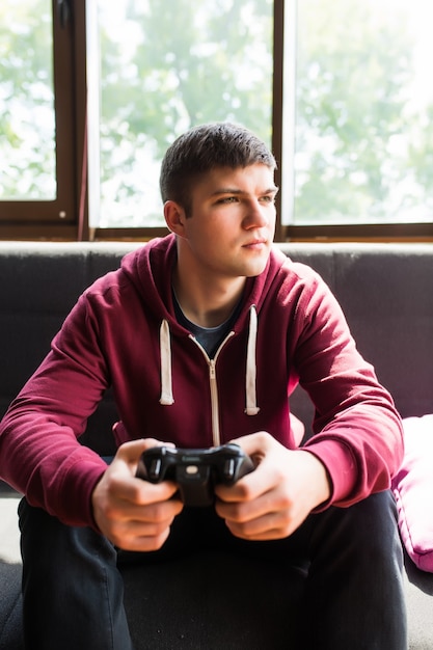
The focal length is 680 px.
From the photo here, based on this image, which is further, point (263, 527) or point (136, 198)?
point (136, 198)

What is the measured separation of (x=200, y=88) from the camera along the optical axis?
2275 mm

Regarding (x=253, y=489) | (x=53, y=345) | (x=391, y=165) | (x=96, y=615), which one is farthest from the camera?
(x=391, y=165)

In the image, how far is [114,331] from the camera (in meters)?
1.22

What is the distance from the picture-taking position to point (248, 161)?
3.96 ft

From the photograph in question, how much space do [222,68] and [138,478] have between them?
71.4 inches

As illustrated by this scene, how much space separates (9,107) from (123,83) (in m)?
0.42

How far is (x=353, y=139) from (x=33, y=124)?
1093 mm

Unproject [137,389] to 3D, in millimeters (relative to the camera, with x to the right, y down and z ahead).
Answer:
(-145, 119, 1244)

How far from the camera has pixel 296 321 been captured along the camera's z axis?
1.21 metres

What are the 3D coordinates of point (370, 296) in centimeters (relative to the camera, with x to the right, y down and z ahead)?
(36, -7, 159)

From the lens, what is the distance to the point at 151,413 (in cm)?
124

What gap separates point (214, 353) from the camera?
4.11ft

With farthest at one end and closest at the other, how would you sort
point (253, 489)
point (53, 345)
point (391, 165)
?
point (391, 165) > point (53, 345) > point (253, 489)

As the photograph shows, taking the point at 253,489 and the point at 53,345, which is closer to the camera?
the point at 253,489

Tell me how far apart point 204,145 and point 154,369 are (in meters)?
0.41

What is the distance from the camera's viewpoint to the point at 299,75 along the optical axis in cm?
221

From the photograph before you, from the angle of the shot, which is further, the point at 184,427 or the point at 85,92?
the point at 85,92

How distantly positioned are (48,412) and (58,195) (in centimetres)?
136

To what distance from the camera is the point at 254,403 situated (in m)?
1.23

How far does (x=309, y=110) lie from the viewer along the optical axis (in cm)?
221

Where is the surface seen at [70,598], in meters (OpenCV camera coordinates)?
(-0.19, 0.36, 0.90)

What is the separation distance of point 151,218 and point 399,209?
0.83 meters
